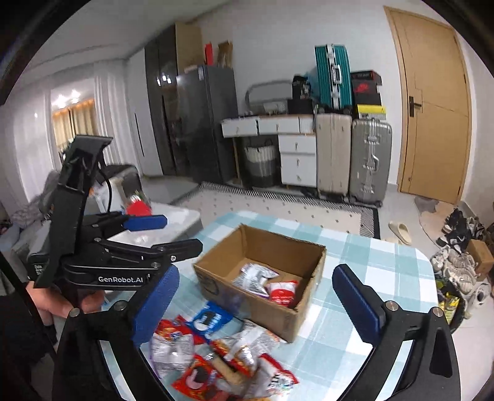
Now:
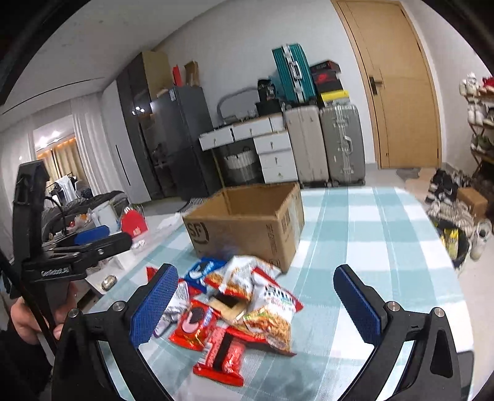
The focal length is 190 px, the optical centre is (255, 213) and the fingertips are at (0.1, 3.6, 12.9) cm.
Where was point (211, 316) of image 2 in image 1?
[214, 378]
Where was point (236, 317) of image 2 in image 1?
[238, 386]
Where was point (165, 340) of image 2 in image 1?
[167, 383]
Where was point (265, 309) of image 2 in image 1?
[266, 398]
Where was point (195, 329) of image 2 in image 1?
[199, 387]
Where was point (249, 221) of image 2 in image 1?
[267, 304]
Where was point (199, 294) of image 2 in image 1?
[203, 343]
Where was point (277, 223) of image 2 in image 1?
[296, 315]
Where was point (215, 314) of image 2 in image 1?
[218, 376]
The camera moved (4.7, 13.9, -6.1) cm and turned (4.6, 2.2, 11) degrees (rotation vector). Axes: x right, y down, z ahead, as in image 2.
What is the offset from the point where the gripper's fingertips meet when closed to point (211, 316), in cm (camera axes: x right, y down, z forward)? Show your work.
Same point in image 1: (214, 378)
Lens distortion: too large to triangulate
Depth ≈ 25.3 cm
Right of the camera ≈ -6.9 cm
Down from the camera ≈ 15.9 cm
From the fingertips = (right, down, depth) - fingertips = (-6.9, 15.9, 25.3) - (0.1, 3.6, 12.9) = (-7.0, 12.3, 12.4) cm
Is that point where the fingertips would close? no
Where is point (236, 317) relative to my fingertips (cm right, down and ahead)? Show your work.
Same point in image 1: (238, 386)
Lens distortion: too large to triangulate
Depth ≈ 25.7 cm
Right of the camera ≈ -2.9 cm
Down from the camera ≈ 15.9 cm
From the fingertips = (right, down, depth) - fingertips = (-2.9, 15.9, 25.7) - (0.1, 3.6, 12.9) = (-3.0, 12.3, 12.8) cm
Is that point where the fingertips would close? no
